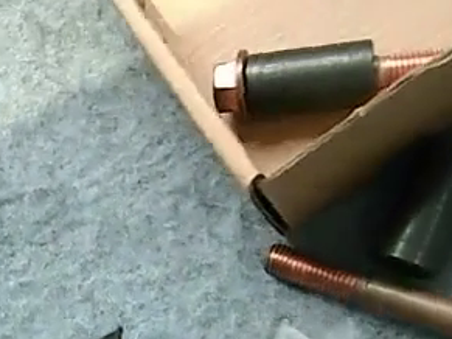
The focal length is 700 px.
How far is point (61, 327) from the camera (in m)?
0.22
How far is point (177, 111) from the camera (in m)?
0.22
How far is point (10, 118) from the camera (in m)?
0.24
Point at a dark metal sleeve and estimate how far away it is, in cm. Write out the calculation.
Pixel: (320, 78)
Endpoints: (244, 88), (377, 71)
Span in the image = sqrt((377 - 244)^2 + (88 - 71)^2) = 134 px
Physical span ≈ 3.5 cm
Depth = focal length * physical span / span in the image = 700 * 3.5 / 134 = 18.3 cm
